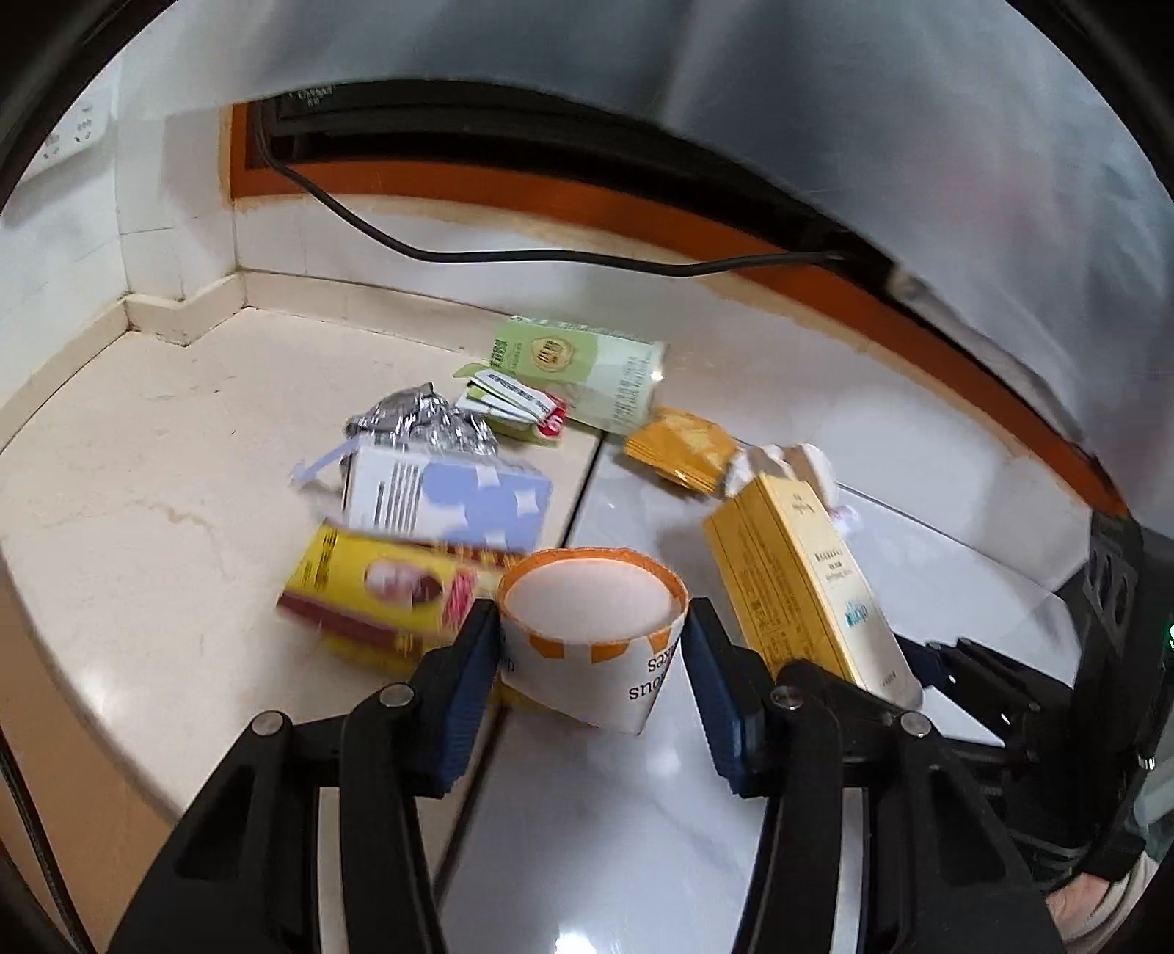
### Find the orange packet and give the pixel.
(679, 445)

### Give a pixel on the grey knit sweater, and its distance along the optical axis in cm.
This image doesn't seem to have a grey knit sweater in it.

